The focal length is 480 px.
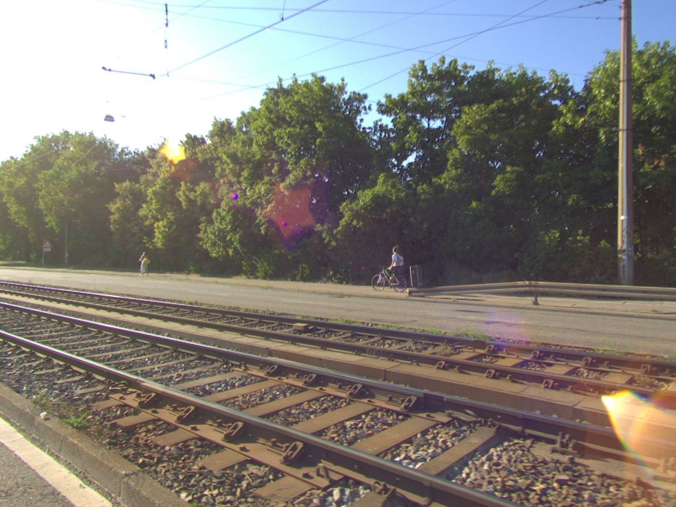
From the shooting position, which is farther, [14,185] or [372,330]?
[14,185]

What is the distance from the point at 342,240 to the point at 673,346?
52.7 feet

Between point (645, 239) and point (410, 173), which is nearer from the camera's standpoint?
point (645, 239)

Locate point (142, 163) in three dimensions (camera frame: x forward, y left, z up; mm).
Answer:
(51219, 20874, 9316)

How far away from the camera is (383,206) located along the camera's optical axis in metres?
22.3

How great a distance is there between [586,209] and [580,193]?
0.82 m

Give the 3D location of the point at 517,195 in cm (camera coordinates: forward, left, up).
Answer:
(2003, -742, 235)

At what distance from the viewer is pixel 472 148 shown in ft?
69.9

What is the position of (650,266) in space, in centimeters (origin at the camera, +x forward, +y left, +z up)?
(1791, -1150, -45)

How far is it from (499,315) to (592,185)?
7894mm

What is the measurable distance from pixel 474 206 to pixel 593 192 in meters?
4.79

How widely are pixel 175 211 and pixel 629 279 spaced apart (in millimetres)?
34148

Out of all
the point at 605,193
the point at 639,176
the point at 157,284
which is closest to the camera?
the point at 639,176

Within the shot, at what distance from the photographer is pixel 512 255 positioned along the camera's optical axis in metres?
20.4

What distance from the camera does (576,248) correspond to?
60.4 ft

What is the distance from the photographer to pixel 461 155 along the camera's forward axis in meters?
22.3

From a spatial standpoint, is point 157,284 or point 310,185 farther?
point 157,284

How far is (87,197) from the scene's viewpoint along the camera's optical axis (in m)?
51.1

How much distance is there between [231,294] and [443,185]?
39.9 ft

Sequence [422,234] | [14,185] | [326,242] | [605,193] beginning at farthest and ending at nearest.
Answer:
[14,185]
[326,242]
[422,234]
[605,193]

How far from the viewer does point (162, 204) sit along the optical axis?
40.4 m

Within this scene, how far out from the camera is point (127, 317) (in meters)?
13.8

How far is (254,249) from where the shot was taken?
1243 inches
